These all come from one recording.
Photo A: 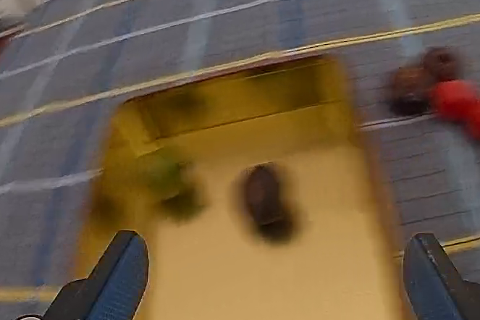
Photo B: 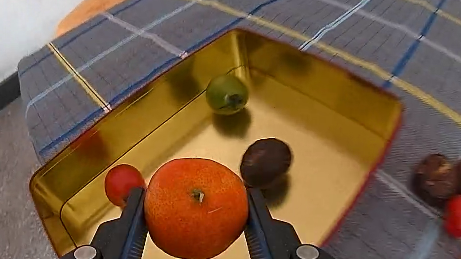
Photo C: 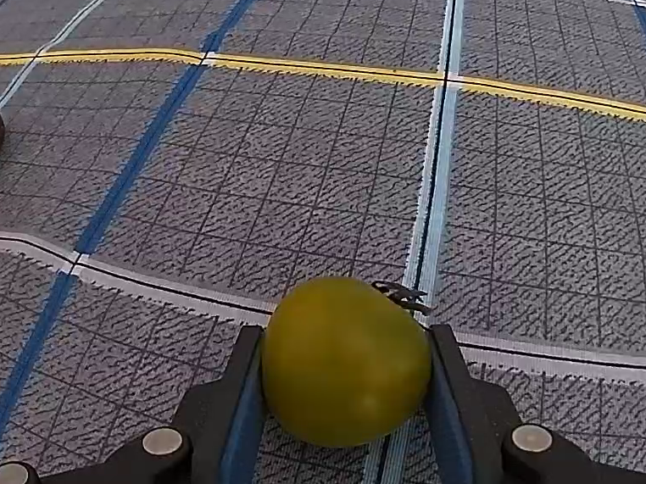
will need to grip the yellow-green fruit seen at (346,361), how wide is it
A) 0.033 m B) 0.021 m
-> A
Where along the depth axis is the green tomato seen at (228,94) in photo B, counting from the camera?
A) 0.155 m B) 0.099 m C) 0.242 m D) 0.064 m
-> C
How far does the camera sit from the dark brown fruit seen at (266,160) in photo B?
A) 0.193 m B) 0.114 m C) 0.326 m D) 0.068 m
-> A
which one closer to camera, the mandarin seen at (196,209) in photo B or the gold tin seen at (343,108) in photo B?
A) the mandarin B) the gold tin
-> A
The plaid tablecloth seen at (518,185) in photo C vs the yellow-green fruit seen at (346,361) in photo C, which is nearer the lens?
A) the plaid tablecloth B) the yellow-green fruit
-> B
